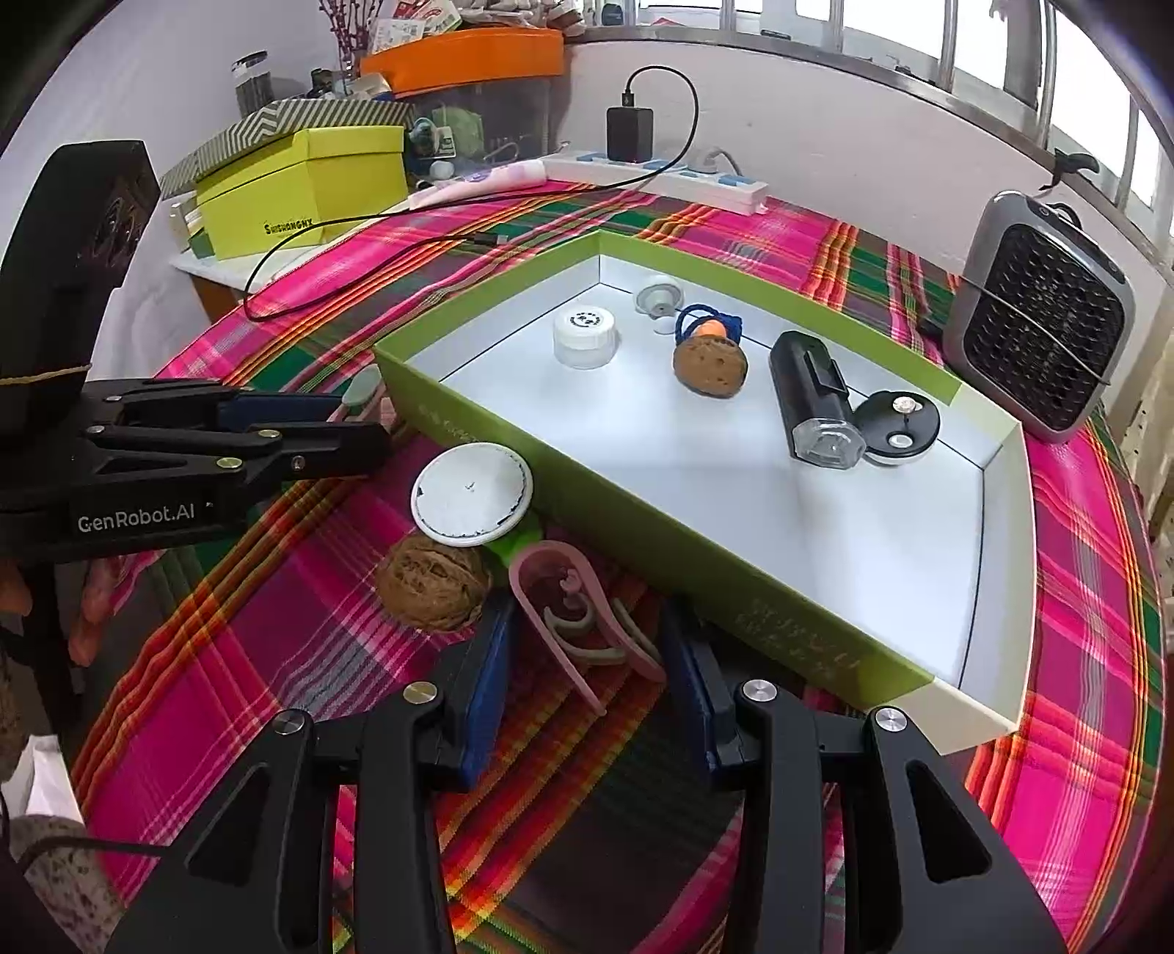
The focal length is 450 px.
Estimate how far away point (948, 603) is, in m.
0.12
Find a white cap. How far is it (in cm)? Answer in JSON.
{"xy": [585, 329], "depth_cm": 18.1}
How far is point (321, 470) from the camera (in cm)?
12.8
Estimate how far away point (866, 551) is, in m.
0.14
